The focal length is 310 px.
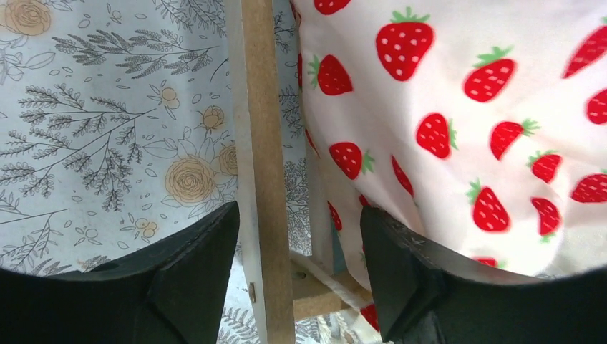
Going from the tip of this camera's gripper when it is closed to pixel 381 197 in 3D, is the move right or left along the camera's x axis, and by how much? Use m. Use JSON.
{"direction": "right", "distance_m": 0.033}

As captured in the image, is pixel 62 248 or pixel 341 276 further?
pixel 62 248

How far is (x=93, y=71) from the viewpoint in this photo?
0.23 metres

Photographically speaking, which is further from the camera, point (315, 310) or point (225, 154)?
point (225, 154)

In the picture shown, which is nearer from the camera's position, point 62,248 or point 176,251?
point 176,251

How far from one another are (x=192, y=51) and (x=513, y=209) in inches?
9.62

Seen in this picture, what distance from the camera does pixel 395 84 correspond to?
9.8 cm

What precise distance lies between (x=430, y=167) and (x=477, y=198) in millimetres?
26

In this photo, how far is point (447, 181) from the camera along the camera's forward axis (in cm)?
10.9

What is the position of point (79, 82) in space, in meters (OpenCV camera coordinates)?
(-0.169, -0.070, 0.229)

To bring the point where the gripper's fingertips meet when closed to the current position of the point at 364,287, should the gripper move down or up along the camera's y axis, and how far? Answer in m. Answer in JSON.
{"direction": "down", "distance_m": 0.039}

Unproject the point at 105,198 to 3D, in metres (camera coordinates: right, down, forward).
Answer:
(-0.157, 0.019, 0.241)

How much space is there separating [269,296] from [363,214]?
0.178ft

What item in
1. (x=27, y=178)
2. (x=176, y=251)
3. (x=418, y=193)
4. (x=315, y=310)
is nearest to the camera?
(x=176, y=251)

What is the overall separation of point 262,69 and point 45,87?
0.20 meters

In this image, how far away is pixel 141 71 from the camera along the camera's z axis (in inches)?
9.42

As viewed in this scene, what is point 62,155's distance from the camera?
9.06 inches

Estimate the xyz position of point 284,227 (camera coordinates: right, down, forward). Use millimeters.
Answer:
(-9, 22, 128)

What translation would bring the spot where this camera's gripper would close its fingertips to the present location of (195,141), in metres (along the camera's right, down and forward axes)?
(-0.089, -0.047, 0.106)

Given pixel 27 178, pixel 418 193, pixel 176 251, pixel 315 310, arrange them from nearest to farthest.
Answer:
pixel 176 251
pixel 418 193
pixel 315 310
pixel 27 178

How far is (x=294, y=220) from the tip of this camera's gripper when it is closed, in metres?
0.14

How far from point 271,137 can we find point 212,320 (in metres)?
0.07

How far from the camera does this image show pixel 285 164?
10.97 inches

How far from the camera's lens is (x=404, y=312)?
8.7 cm

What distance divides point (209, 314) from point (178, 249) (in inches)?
1.17

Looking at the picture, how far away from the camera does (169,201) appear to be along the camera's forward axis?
254mm

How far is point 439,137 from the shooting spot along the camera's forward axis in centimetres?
10.5
